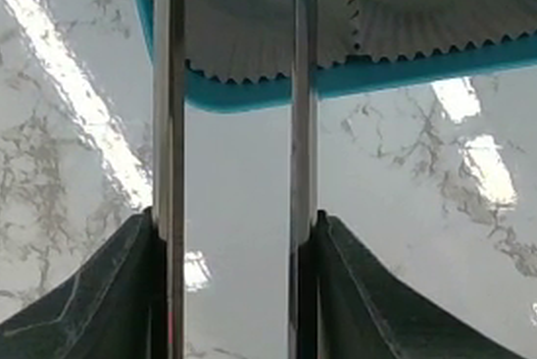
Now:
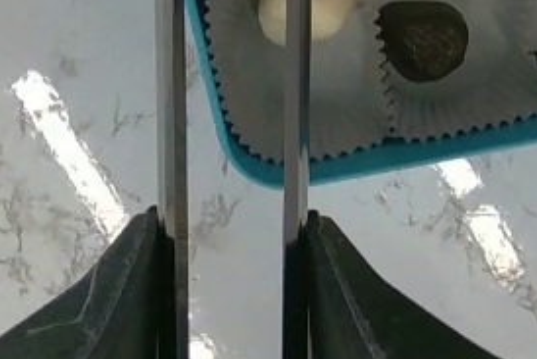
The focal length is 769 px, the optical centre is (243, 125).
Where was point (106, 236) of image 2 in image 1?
[37, 160]
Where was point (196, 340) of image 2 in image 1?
hidden
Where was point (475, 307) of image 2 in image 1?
[447, 249]
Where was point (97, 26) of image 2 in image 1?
out of view
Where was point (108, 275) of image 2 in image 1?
on the gripper
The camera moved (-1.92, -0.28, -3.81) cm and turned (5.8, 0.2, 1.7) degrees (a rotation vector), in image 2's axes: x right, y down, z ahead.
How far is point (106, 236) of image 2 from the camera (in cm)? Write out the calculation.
Match in image 1: (37, 160)
Lens distortion: small
With the camera's turn undone = (37, 160) rotated by (-5.8, -0.2, -1.7) degrees = (34, 245)
Shift in x = 34 - 106 = -72 px
Pixels from centre = 34 - 243 = -209 px
Depth = (focal length · move right - pixels from centre · move ahead) / shift = (769 · (-1.92) - (-209) · (-3.81)) / (-72) = (-1476.48 - 796.29) / (-72) = -2272.77 / (-72) = 31.6 cm
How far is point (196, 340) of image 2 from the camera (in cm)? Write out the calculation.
Match in image 1: hidden, so can't triangulate
Depth by eye ≈ 33.1 cm
